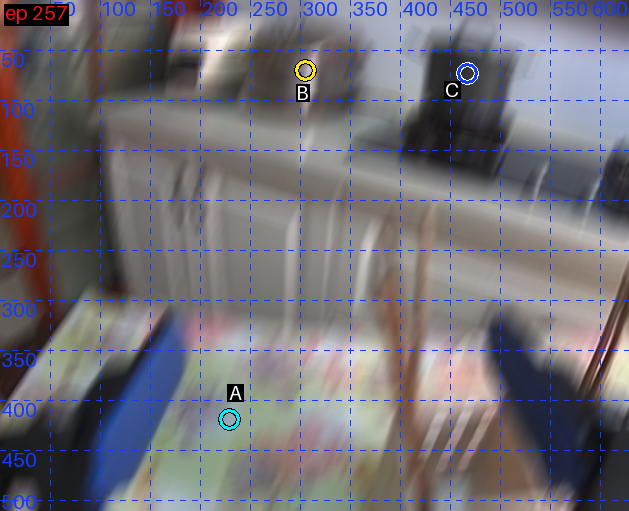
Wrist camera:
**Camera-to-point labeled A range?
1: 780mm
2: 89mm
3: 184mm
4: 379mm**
4

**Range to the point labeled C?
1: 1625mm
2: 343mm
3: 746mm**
3

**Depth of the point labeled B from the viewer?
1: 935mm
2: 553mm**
1

